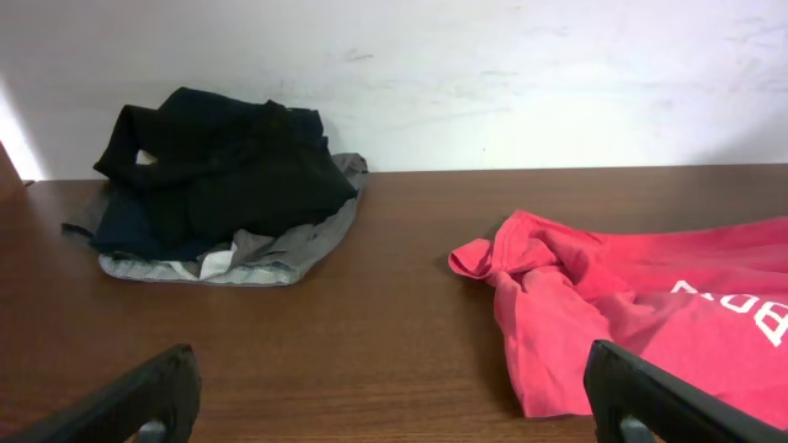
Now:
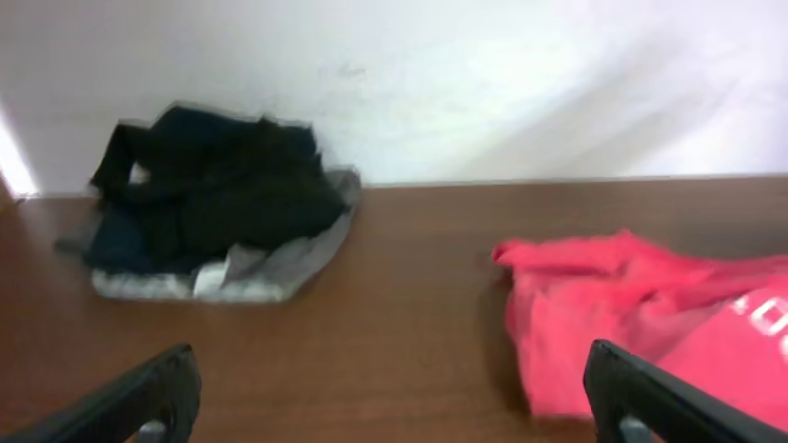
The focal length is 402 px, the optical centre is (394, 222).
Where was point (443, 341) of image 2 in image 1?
[448, 326]
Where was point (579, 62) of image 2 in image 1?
[588, 47]
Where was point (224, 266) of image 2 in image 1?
[230, 251]
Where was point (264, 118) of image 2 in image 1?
[271, 100]
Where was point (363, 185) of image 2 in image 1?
[370, 169]
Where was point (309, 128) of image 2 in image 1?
[316, 111]
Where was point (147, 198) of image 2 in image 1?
[153, 182]
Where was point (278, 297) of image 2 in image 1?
[285, 280]
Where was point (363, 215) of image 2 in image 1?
[370, 200]
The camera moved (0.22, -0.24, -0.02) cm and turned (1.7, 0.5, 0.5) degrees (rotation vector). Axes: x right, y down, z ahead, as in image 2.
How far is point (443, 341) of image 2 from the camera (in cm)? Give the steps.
In image 1: (448, 326)
Lens distortion: small
With the camera's turn undone = (448, 326) rotated by (-1.7, -0.5, -0.5) degrees = (446, 338)
Disparity in x = 446 - 443 = 3 px, too small to triangulate
Depth: about 34.0 cm
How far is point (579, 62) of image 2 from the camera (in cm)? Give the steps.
In image 1: (588, 47)
Lens distortion: small
With the camera's turn undone = (588, 47) rotated by (-1.7, -0.5, -0.5) degrees = (580, 60)
Disparity in y = 60 - 62 = -2 px, too small to triangulate
Depth: about 55.3 cm
